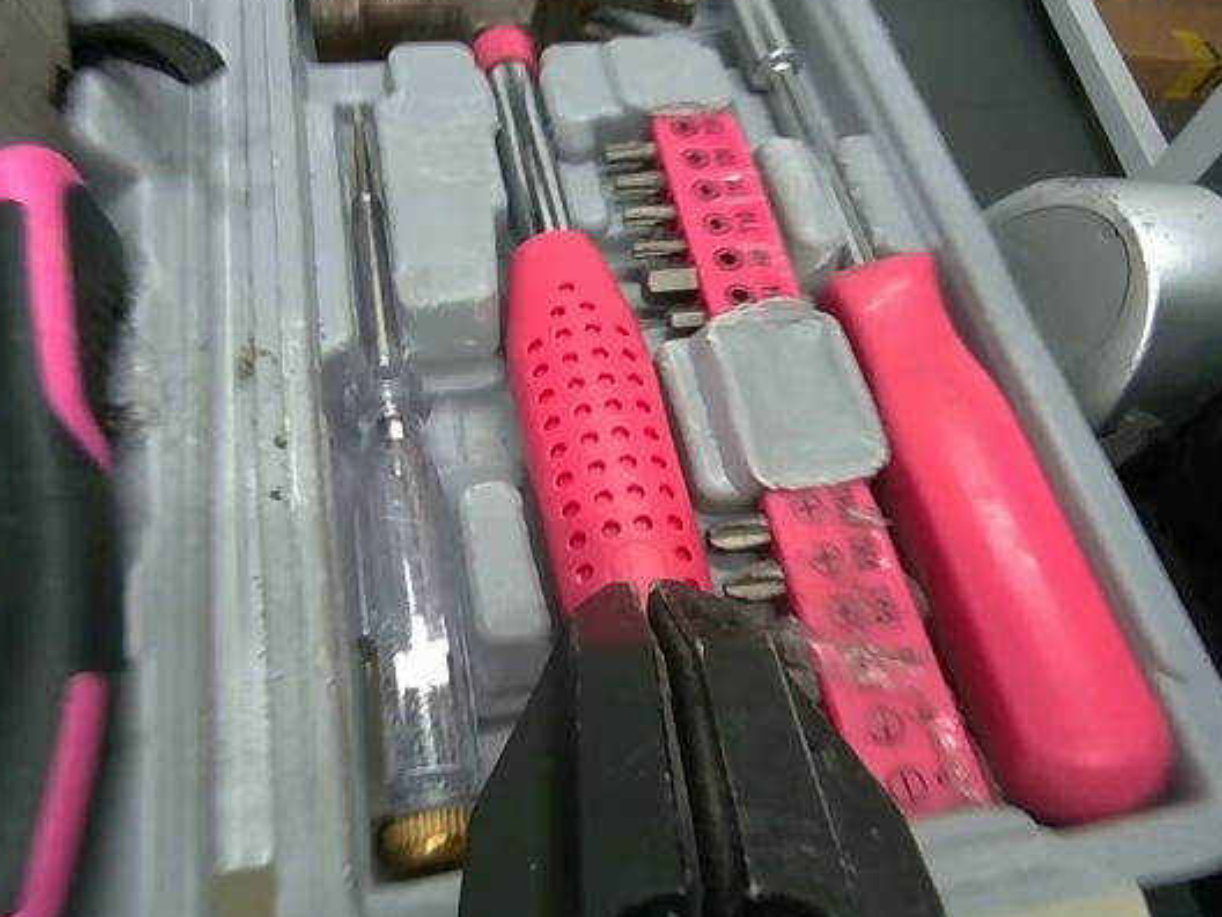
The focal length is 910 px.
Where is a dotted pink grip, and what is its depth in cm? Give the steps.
Position in the image: (589, 406)
Opposite edges: (523, 434), (663, 401)
Size in pixels = √((663 − 523)² + (434 − 401)²) = 144 px
Physical size ≈ 2.0 cm
Distance from the camera = focal length × physical size ÷ size in pixels = 910 × 2.0 ÷ 144 = 12.6 cm
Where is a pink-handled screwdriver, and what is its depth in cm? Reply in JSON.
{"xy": [984, 524], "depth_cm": 12.3}
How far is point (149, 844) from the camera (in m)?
0.094
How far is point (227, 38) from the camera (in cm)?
15.3
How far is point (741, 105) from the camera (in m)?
0.167
